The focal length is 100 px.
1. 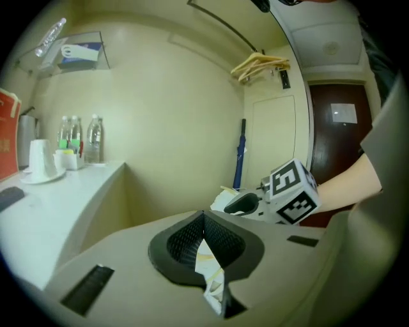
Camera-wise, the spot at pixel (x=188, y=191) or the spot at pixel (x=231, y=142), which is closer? The spot at pixel (x=188, y=191)
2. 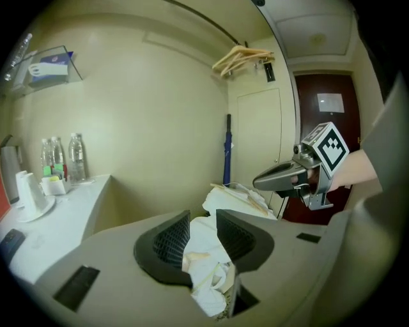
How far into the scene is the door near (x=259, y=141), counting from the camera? 27.5 in
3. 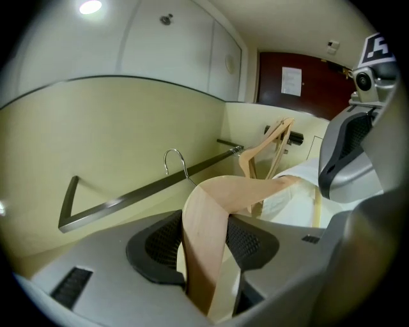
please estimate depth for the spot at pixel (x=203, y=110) 19.4 in
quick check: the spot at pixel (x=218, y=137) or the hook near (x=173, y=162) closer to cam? The hook near (x=173, y=162)
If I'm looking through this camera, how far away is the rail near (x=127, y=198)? 6.2 in
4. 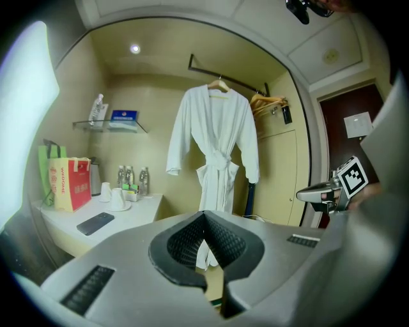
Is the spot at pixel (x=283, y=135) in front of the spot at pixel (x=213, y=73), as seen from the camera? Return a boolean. False
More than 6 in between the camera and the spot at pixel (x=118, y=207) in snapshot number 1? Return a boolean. True
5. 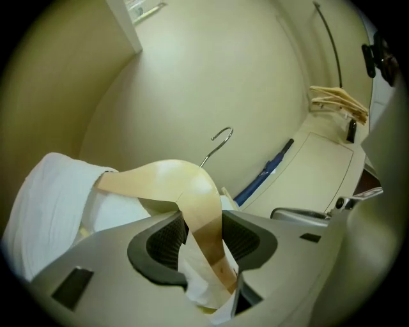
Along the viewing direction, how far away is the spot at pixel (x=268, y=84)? 13.6 in
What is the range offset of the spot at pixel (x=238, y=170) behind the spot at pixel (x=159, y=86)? 11.1 in
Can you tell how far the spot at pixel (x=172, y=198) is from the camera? 3.3 in
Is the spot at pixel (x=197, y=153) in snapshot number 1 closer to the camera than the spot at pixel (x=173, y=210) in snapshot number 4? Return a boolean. True
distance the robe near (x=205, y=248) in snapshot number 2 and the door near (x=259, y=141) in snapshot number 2 32.1 in
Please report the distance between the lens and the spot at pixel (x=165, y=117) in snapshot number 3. 14.1 in
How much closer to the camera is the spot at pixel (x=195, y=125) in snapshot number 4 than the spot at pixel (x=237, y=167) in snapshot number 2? 11.3 in
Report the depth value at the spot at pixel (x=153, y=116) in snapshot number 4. 28.6 in
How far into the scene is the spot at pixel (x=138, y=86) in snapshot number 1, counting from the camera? 14.9 in
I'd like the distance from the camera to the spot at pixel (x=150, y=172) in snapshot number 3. 15.6 in
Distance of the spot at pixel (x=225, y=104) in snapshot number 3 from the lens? 24.2 in
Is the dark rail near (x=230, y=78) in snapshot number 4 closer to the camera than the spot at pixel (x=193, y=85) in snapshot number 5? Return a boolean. False
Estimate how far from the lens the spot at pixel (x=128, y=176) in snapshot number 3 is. 12.7 in
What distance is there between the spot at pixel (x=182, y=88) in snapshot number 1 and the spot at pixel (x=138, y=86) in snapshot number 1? 9.9 in
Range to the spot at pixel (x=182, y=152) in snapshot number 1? 23.1 in
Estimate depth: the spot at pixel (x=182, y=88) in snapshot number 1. 20.0 in
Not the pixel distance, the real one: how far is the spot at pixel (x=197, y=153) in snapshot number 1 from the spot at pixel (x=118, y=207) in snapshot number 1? 20.3 in
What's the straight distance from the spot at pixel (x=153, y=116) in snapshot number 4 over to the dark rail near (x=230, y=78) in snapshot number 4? 28.2 in
